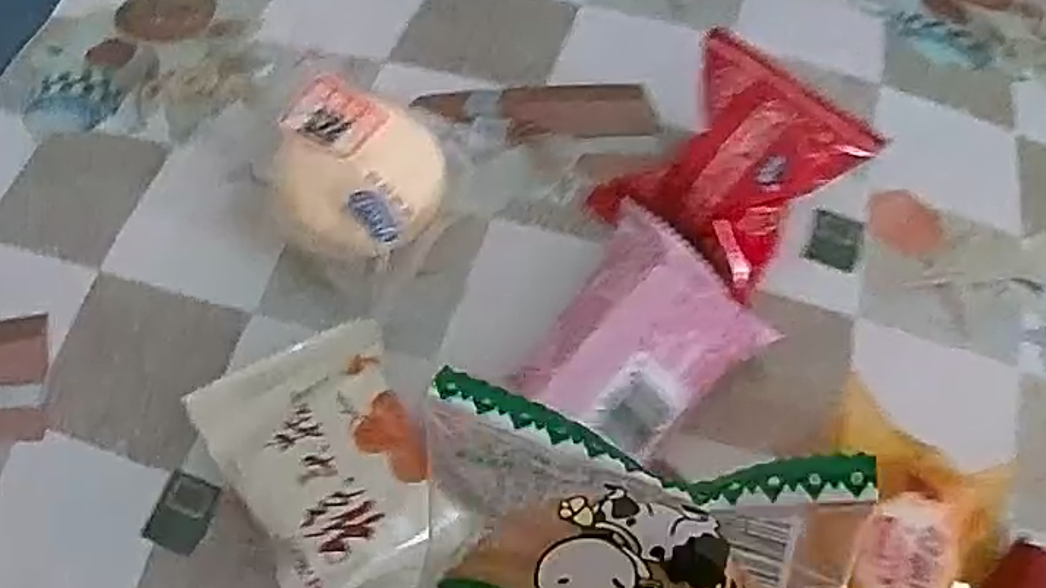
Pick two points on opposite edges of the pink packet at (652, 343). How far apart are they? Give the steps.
Physical span ≈ 4.8 cm
Endpoints: (576, 296), (715, 382)
Apparent span = sqrt((715 - 576)^2 + (382 - 296)^2) = 163 px
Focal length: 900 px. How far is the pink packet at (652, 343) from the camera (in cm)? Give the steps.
Distance = focal length * physical span / apparent span = 900 * 4.8 / 163 = 26.5 cm
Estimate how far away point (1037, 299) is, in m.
0.32
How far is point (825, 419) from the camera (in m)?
0.29
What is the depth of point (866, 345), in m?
0.30
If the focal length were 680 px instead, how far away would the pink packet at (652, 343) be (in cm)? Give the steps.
Distance = focal length * physical span / apparent span = 680 * 4.8 / 163 = 20.0 cm
